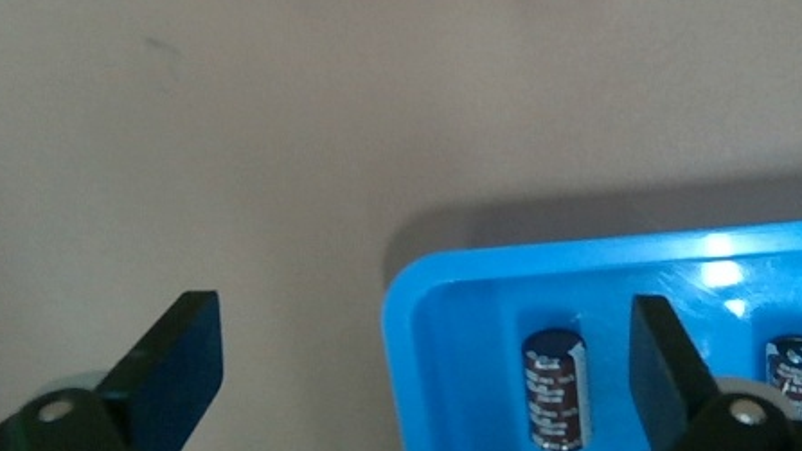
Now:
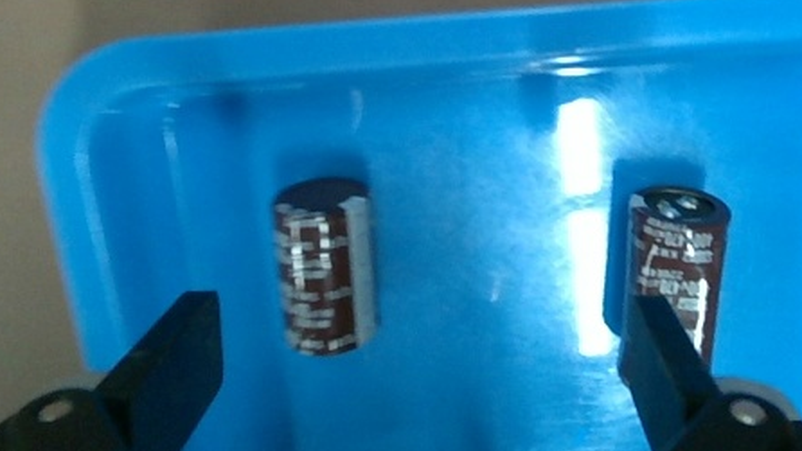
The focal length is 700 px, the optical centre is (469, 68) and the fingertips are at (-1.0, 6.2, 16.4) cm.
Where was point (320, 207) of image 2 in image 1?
[556, 354]
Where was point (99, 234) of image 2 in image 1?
[418, 378]
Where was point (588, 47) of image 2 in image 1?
[732, 257]
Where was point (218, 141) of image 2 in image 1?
[482, 308]
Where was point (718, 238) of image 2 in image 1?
out of view
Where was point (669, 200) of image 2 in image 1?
[795, 348]
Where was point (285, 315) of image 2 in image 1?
[532, 425]
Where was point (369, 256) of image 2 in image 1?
[587, 387]
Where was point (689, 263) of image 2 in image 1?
out of view
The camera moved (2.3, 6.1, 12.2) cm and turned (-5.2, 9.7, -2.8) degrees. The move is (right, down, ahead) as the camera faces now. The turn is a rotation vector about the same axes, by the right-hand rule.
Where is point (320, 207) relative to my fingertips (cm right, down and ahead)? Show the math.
In image 1: (556, 354)
Lens distortion: small
With the camera's turn undone = (556, 354) rotated by (5.2, -9.7, 2.8) degrees = (424, 282)
Parallax in x = 424 − 320 = 104 px
Pixels from centre = 424 − 469 = -45 px
Depth = (focal length × move right − pixels from centre × move ahead) ÷ parallax = (700 × 2.3 − (-45) × 12.2) ÷ 104 = (1610 − (-549)) ÷ 104 = 2159 ÷ 104 = 20.8 cm
Right of the camera = (x − centre x) × depth ÷ focal length = (320 − 469) × 20.8 ÷ 700 = -4.4 cm
Down from the camera = (y − centre y) × depth ÷ focal length = (207 − 68) × 20.8 ÷ 700 = 4.1 cm
Offset = (right, down, depth) − fingertips = (-4.4, 4.1, 20.8) − (-1.0, 6.2, 16.4) = (-3.4, -2.1, 4.4) cm
Would closing now pinch that exact spot? no
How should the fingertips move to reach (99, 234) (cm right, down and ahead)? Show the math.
In image 1: (418, 378)
Lens distortion: small
With the camera's turn undone = (418, 378) rotated by (5.2, -9.7, 2.8) degrees = (287, 307)
Parallax in x = 287 − 99 = 188 px
Pixels from centre = 287 − 469 = -182 px
Depth = (focal length × move right − pixels from centre × move ahead) ÷ parallax = (700 × 2.3 − (-182) × 12.2) ÷ 188 = (1610 − (-2220.4)) ÷ 188 = 3830.4 ÷ 188 = 20.4 cm
Right of the camera = (x − centre x) × depth ÷ focal length = (99 − 469) × 20.4 ÷ 700 = -10.8 cm
Down from the camera = (y − centre y) × depth ÷ focal length = (234 − 68) × 20.4 ÷ 700 = 4.8 cm
Offset = (right, down, depth) − fingertips = (-10.8, 4.8, 20.4) − (-1.0, 6.2, 16.4) = (-9.8, -1.4, 4.0) cm
Would closing now pinch that exact spot? no
